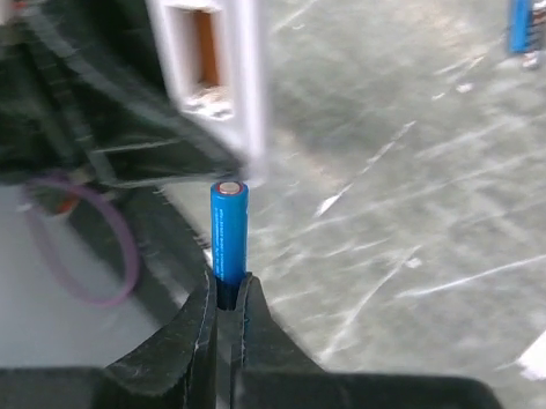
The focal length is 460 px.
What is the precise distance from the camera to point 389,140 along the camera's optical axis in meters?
0.378

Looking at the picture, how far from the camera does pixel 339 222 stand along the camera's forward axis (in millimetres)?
403

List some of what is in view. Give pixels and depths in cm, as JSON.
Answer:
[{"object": "blue battery", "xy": [228, 230], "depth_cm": 12.4}]

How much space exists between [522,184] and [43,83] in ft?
1.072

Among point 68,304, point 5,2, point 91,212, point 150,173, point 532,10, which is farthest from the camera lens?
point 68,304

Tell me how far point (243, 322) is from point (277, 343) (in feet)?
0.046

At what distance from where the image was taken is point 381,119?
1.241ft

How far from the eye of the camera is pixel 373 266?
397 mm

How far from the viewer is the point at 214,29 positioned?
0.199 meters

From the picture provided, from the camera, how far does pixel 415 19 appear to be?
14.14 inches

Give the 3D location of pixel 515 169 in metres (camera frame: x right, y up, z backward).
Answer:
(0.179, 0.026, -0.347)

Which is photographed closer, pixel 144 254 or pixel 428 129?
pixel 428 129

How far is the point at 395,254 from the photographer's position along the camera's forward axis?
1.275ft

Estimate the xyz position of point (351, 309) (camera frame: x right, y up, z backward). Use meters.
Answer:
(0.070, -0.094, -0.410)

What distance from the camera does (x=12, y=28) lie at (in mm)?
202

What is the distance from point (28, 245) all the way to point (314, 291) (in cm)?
37.4

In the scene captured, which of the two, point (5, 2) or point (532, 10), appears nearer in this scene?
point (5, 2)

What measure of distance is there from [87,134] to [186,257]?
9.93 inches
